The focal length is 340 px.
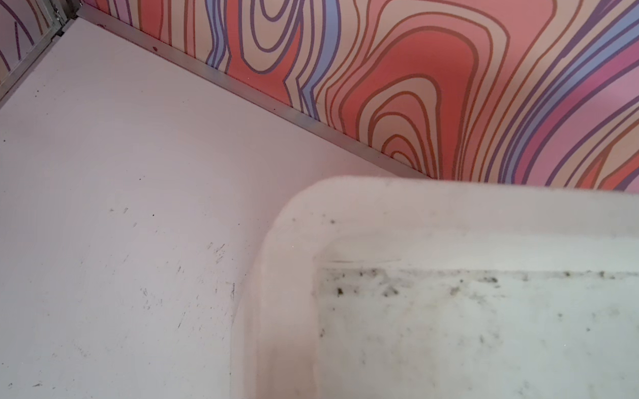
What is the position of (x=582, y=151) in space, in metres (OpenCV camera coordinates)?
(0.266, -0.043, 0.390)

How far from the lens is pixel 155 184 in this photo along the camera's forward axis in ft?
1.175

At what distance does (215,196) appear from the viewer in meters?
0.372

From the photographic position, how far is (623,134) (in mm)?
365

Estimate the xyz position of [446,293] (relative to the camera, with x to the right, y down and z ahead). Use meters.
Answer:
(0.044, 0.032, 0.124)

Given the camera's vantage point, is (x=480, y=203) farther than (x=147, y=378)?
No

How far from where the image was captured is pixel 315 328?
8.4cm

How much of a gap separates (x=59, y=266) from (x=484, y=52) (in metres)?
0.442

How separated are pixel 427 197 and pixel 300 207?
3.6 centimetres

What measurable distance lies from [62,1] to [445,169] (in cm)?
52.4

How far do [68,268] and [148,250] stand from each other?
0.075 meters

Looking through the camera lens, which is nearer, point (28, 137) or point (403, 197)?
point (403, 197)

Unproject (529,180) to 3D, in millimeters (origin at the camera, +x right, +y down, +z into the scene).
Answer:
(245, -18, 441)

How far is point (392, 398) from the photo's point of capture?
107mm

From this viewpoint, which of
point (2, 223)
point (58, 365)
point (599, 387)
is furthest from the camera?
point (2, 223)

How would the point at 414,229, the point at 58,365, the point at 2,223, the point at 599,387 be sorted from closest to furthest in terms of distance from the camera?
the point at 414,229 → the point at 599,387 → the point at 58,365 → the point at 2,223

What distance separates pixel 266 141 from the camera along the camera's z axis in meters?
0.415

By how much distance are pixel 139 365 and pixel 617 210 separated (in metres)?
0.341

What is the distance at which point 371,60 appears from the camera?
0.380 meters

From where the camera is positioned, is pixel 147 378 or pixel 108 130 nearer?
pixel 147 378

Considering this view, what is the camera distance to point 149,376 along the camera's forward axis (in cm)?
28.8

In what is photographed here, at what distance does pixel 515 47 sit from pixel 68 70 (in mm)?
463

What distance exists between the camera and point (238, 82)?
45.6cm
